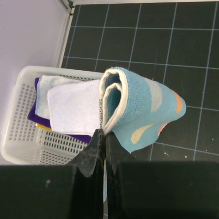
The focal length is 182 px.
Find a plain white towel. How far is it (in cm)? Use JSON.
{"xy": [74, 108], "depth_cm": 44.9}
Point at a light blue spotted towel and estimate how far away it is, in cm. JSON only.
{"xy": [145, 108], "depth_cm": 14.6}
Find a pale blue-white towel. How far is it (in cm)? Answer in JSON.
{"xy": [46, 89], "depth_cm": 47.0}
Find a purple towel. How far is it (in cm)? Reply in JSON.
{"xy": [34, 110], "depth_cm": 51.4}
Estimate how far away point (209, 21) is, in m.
0.48
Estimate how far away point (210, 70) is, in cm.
46.7
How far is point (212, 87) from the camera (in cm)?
46.0
